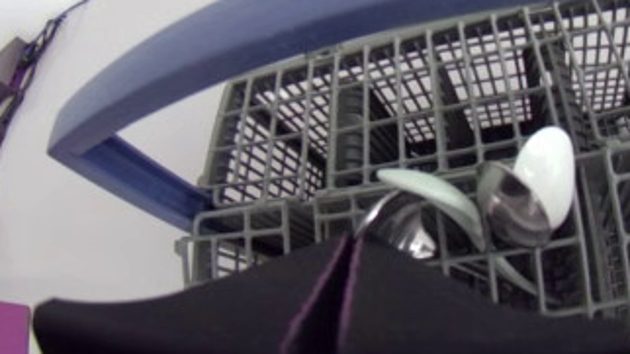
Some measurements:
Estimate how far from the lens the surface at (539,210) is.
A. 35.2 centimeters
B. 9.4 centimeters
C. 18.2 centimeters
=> B.
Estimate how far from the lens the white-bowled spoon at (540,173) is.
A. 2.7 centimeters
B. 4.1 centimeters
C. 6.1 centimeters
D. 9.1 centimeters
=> D.
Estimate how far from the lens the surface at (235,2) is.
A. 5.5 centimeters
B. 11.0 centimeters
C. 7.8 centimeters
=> C.
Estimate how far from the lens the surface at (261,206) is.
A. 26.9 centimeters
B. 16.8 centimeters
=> B.
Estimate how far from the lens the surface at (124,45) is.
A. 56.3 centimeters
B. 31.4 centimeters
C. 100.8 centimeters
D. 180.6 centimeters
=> A.
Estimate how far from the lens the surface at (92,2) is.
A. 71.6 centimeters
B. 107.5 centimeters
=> A.
